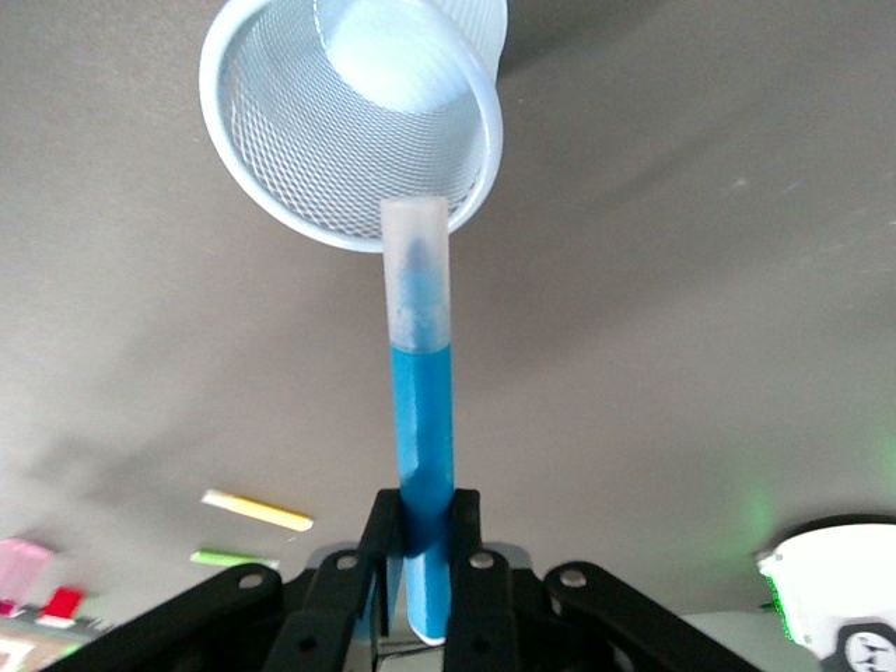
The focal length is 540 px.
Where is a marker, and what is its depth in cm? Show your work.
Pixel: (422, 405)
Edges: (395, 422), (453, 419)
Size in the image = √((453 - 395)² + (422 - 419)²) = 58 px
True size ≈ 1.5 cm
Depth = focal length · true size / size in the image = 540 · 1.5 / 58 = 14.0 cm
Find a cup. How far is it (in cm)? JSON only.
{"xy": [350, 121], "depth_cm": 22.6}
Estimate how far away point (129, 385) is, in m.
0.477
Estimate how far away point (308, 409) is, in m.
0.475
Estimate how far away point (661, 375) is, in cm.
38.8
